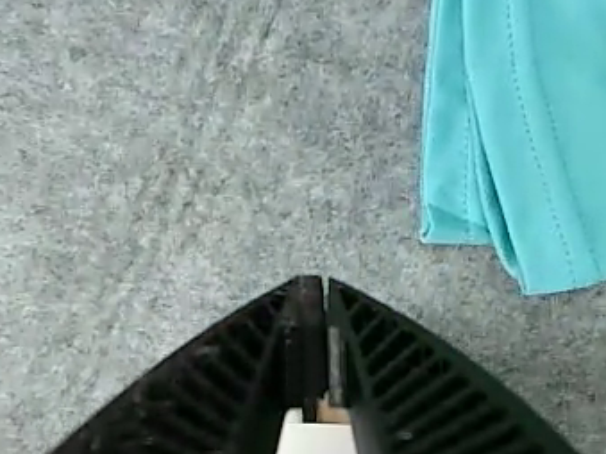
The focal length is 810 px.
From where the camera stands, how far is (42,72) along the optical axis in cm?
22.0

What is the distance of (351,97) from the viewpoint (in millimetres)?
217

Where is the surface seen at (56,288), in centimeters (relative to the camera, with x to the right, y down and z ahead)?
(-7.2, 1.8, 24.5)

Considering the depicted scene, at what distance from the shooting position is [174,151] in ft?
0.743

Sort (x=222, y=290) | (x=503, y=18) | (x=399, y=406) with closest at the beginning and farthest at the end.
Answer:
(x=399, y=406) → (x=503, y=18) → (x=222, y=290)

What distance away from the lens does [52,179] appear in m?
0.232

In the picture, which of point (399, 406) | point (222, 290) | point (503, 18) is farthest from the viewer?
point (222, 290)

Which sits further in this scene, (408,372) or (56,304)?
(56,304)

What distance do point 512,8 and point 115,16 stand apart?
103 mm

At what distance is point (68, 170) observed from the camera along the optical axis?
0.231 m

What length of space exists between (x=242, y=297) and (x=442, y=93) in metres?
0.084

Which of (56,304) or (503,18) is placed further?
(56,304)

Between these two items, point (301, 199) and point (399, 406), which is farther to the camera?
point (301, 199)

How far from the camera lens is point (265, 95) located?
218 mm

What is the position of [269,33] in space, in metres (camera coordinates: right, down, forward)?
(-0.009, -0.051, 0.212)

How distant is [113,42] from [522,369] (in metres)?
0.151

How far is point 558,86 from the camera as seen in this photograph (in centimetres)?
20.5

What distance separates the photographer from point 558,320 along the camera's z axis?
0.238 m

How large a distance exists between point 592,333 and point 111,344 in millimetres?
143

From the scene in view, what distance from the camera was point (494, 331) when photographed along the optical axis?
0.240 m

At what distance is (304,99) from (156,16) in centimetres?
4.4

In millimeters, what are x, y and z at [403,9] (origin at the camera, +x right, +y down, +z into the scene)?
(26, -57, 206)

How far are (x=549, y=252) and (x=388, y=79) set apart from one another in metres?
0.063
